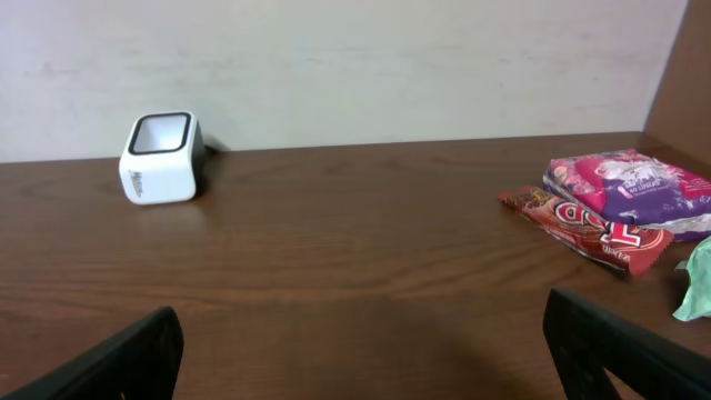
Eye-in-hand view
(1) The gripper must shift which way to line up with the teal packet near <700, 298>, left or right?
Solution: right
(2) The gripper must shift which way to line up with the brown-red snack packet near <620, 245>, left or right?
Solution: right
(3) Along the gripper's forward direction, how far do the fingertips have left to the teal packet near <700, 298> in cm? Number only.
Solution: 15.5
(4) Would the brown-red snack packet near <620, 245> remain out ahead of the end effector after it moves 30 centimeters forward?
Solution: No.
